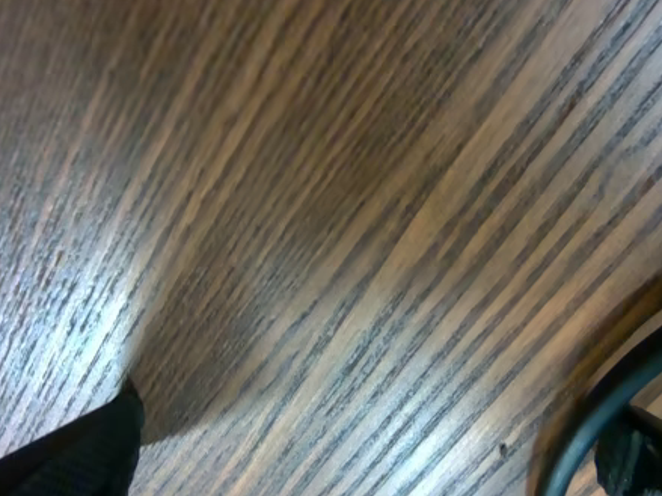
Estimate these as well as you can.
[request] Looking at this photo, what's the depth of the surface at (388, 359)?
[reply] 8.8 centimeters
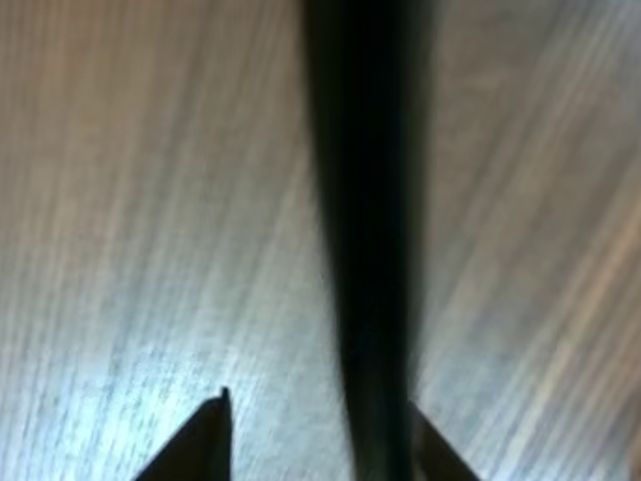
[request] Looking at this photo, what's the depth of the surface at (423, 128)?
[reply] 14.6 centimeters
